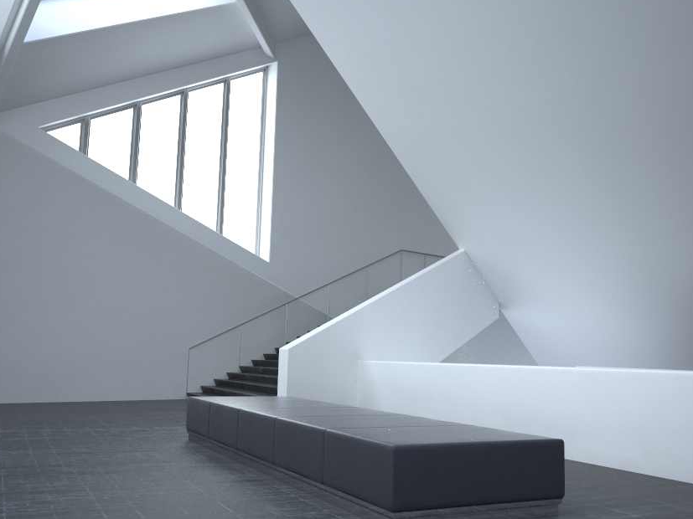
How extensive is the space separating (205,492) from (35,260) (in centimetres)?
1205

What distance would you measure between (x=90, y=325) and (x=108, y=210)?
2737 mm

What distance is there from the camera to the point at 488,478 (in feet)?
17.3

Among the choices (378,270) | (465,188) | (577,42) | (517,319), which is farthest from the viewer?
(378,270)

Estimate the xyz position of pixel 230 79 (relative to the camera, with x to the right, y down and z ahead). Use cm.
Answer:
(-326, -505, 2102)

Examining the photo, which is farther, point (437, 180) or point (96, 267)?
point (96, 267)

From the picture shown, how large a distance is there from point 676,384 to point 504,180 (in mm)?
6187

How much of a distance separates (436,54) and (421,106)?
72.5 inches

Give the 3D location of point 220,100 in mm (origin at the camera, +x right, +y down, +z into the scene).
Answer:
(-3500, -4455, 20902)

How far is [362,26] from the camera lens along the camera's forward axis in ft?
40.6

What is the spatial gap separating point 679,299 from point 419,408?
14.8 ft

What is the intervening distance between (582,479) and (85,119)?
49.2ft

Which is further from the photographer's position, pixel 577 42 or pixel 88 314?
pixel 88 314

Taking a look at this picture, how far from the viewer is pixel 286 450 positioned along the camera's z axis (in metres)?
6.71

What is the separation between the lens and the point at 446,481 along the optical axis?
5105 millimetres

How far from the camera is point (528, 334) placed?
61.7 feet

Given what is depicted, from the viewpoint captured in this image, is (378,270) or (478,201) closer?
(478,201)

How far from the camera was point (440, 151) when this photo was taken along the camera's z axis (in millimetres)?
13981

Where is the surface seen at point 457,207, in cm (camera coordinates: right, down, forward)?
(235, -110, 1554)

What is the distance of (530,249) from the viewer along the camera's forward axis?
14.4m

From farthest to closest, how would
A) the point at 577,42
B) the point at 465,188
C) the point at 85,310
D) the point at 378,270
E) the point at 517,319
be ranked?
the point at 378,270 → the point at 517,319 → the point at 85,310 → the point at 465,188 → the point at 577,42

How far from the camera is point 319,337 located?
1339 centimetres

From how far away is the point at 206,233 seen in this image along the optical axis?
19.6 metres
